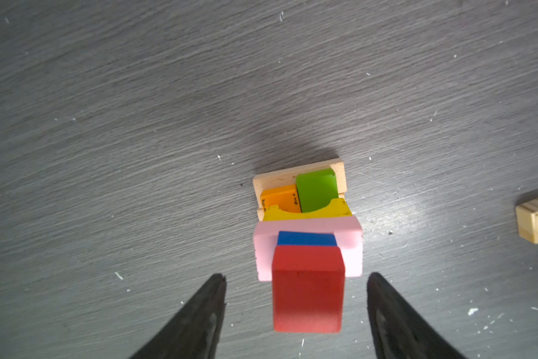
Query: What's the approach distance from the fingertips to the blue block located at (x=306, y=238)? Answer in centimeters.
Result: Roughly 1.6 cm.
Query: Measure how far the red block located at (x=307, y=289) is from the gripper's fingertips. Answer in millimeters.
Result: Roughly 15 mm.
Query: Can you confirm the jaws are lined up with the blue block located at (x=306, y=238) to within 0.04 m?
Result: Yes.
